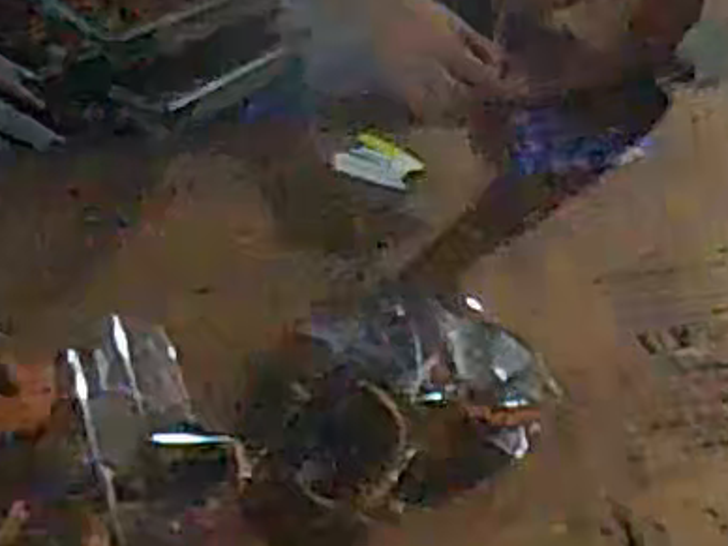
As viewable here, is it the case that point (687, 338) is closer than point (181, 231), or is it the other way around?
point (687, 338)

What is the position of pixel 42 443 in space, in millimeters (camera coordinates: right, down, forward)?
(-241, 127, 933)

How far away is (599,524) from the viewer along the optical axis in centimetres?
83.1

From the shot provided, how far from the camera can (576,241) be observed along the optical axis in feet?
3.439

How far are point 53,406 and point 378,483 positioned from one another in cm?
27.0

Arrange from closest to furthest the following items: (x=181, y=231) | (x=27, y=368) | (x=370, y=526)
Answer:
(x=370, y=526) < (x=27, y=368) < (x=181, y=231)

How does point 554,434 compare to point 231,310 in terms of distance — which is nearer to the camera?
point 554,434

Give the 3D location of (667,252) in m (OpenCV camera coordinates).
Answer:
(0.255, -0.018, 1.027)

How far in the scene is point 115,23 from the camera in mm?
1231

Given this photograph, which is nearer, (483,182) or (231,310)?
(231,310)

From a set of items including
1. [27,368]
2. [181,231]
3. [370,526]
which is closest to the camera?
[370,526]

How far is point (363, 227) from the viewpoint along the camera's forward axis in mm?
1103

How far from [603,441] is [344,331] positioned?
0.204 metres

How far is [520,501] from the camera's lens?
0.842 meters

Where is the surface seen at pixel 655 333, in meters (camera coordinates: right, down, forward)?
(0.229, 0.047, 0.965)

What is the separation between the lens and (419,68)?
110.4cm

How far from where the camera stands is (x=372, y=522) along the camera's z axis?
0.838 metres

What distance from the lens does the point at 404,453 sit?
85.4 centimetres

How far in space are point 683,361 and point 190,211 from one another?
17.65 inches

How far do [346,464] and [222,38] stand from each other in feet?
1.917

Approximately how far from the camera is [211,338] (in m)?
0.923

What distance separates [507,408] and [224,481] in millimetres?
202

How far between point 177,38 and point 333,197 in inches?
11.31
